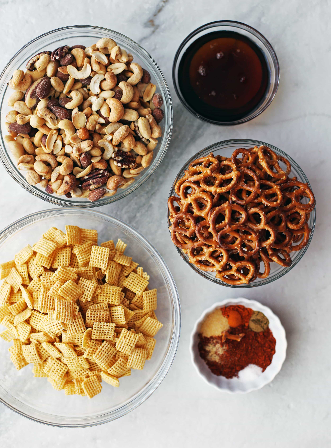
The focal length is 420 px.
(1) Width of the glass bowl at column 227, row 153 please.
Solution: 15.5 cm.
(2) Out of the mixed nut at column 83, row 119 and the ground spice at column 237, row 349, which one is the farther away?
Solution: The ground spice.
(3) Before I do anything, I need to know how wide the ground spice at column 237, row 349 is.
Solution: 8.3 cm.
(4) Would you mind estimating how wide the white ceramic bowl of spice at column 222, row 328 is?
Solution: 10.8 cm.
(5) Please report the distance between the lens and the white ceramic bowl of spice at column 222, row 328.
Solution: 48.5 cm.
